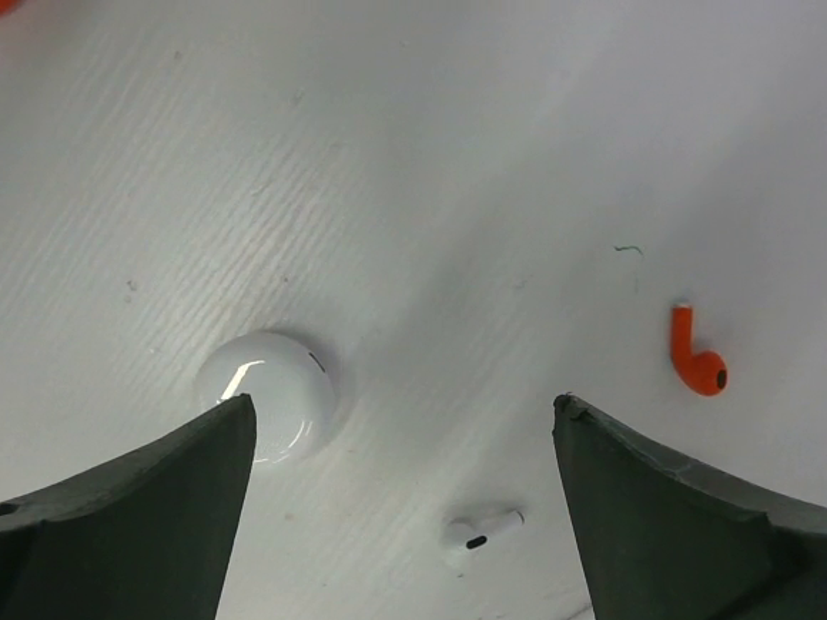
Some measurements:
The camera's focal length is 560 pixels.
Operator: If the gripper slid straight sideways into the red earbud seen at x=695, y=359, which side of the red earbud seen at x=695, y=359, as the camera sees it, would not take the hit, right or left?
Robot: Right
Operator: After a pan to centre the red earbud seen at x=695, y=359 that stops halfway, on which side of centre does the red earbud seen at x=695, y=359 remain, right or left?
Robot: Right
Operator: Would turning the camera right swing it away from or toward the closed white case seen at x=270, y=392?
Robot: Away from
